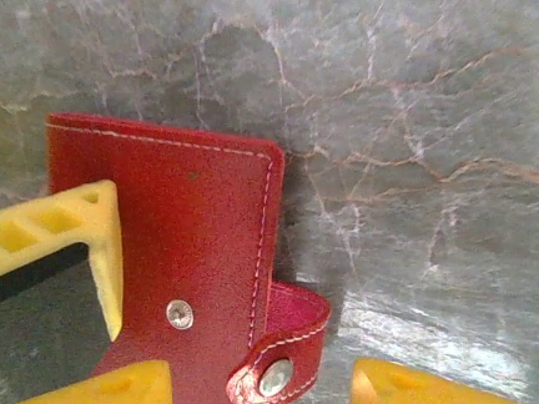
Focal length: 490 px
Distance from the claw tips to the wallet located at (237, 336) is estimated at 1.7 in.
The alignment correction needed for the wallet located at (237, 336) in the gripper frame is 0.2 in to the left and 0.8 in down.
